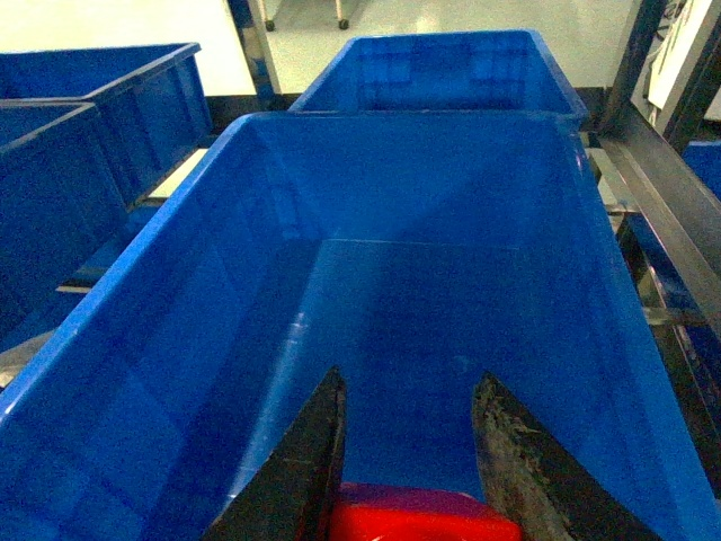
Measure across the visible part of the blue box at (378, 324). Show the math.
Physical size ≈ 33.3 cm
Edges: (62, 324), (647, 325)
Size in the image = √((647 − 62)² + (325 − 324)²) = 585 px
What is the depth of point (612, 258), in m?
0.275
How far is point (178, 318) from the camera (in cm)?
36.2
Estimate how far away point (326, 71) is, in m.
0.671
